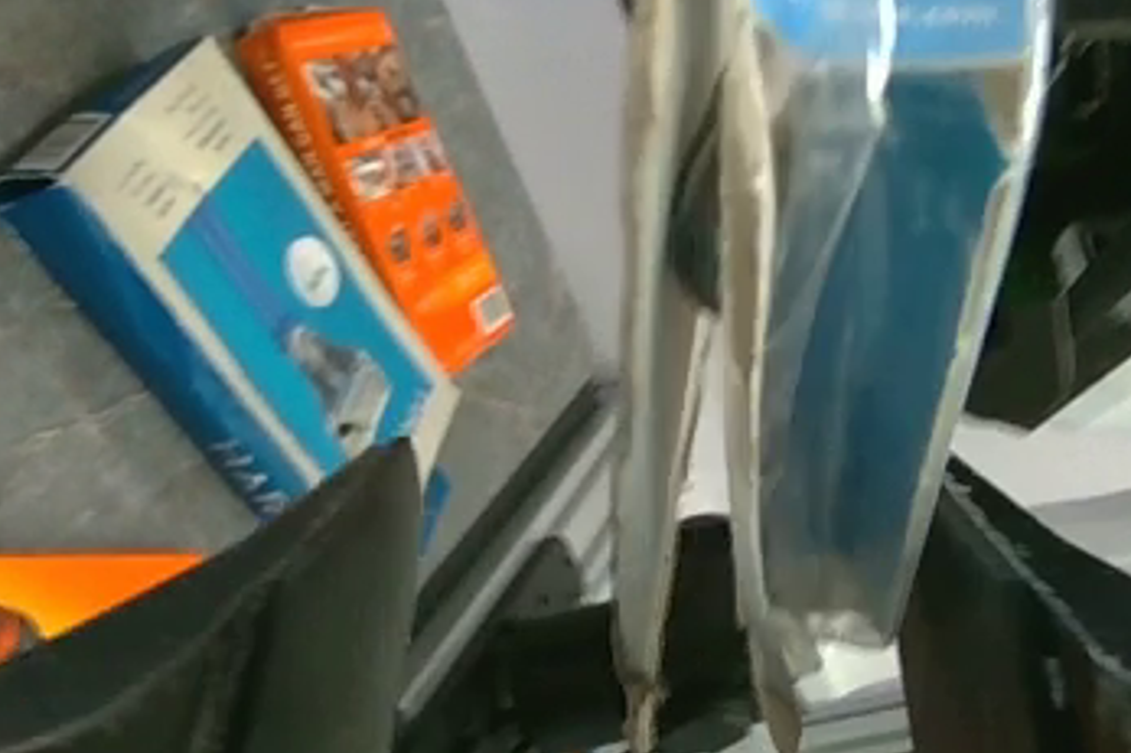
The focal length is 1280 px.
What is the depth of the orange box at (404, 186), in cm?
61.7
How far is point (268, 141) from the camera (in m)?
0.503
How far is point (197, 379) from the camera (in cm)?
43.7
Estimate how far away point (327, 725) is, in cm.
10.6
